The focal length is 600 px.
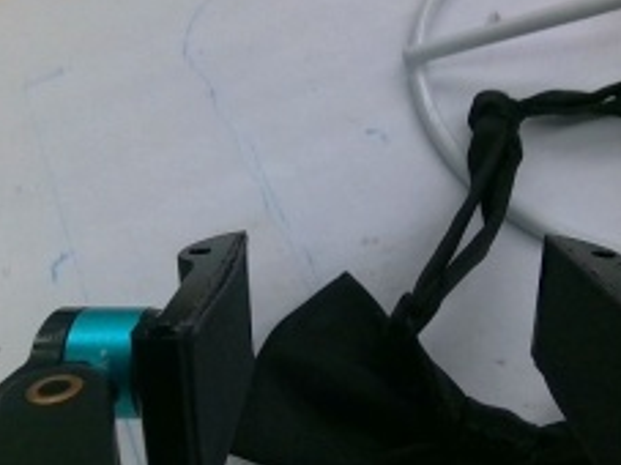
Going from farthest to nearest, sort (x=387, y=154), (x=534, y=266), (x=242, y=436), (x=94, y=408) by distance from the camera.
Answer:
(x=387, y=154), (x=534, y=266), (x=242, y=436), (x=94, y=408)

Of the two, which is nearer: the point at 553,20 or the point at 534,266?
the point at 534,266

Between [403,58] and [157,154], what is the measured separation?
0.081m

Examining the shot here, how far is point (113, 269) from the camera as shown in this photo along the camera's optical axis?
0.159 m

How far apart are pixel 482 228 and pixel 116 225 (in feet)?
0.321

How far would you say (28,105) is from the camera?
0.622 feet

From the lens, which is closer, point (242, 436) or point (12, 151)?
point (242, 436)

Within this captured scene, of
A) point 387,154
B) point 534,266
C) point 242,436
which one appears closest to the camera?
point 242,436

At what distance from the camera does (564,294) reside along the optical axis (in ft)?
0.305

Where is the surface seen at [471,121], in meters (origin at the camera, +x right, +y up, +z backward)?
(0.044, 0.030, -0.161)

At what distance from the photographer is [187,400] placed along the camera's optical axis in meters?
0.075

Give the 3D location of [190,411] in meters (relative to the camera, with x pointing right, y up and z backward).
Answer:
(-0.015, -0.023, -0.076)

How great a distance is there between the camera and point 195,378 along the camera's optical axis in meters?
0.076

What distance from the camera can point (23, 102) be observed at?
0.191 m

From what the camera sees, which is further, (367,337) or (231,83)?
(231,83)

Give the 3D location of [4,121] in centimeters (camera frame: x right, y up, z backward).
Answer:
(-9.4, 3.4, -18.8)

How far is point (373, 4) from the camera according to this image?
0.198 metres

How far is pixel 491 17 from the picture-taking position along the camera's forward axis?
0.628 feet

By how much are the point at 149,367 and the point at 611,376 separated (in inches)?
2.41

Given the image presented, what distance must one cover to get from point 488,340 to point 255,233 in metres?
0.066

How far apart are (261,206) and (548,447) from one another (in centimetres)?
9.3

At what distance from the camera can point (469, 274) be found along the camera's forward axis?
15.0 centimetres

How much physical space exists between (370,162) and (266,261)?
0.041m
